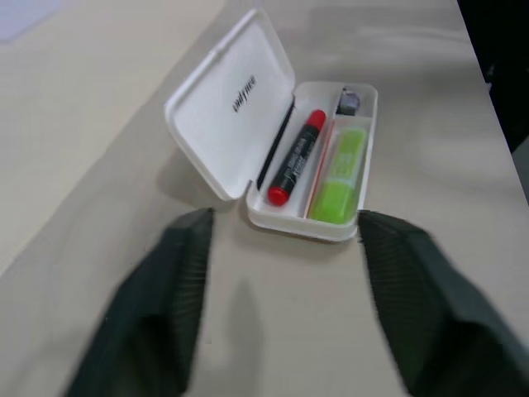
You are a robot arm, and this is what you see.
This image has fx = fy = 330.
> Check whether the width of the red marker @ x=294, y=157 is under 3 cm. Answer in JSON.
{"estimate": true}
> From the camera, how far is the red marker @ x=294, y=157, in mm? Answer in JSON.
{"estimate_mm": 271}
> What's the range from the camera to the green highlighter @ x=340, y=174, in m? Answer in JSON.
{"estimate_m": 0.255}
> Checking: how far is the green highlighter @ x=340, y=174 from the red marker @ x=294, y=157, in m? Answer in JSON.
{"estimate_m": 0.041}
